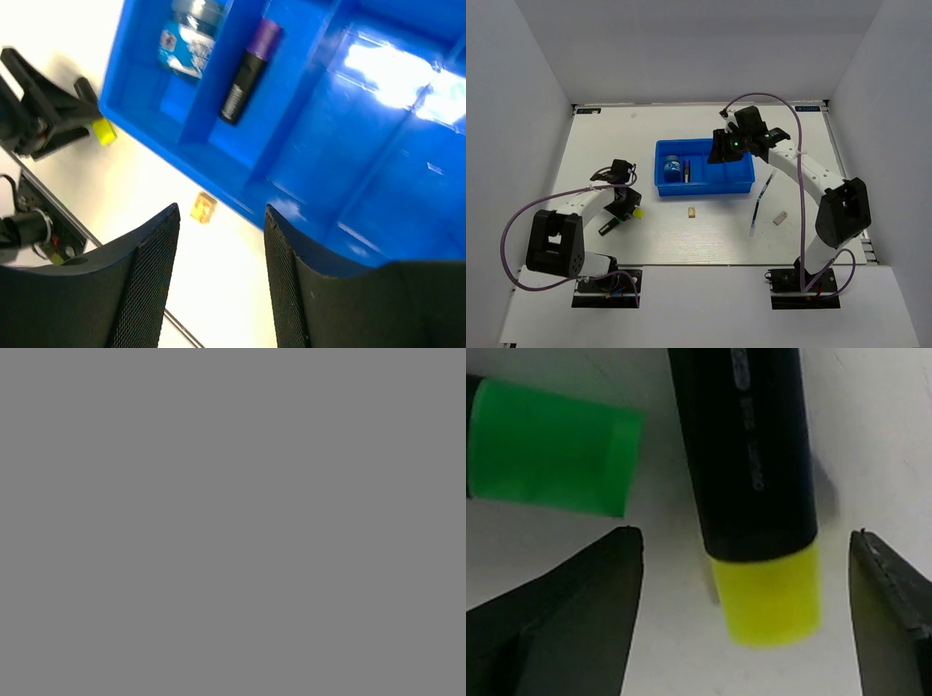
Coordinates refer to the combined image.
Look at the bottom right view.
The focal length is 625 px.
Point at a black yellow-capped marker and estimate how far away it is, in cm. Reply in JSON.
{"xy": [745, 451], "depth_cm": 12.9}
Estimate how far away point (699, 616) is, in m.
0.18
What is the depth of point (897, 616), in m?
0.09
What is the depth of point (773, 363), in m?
0.12
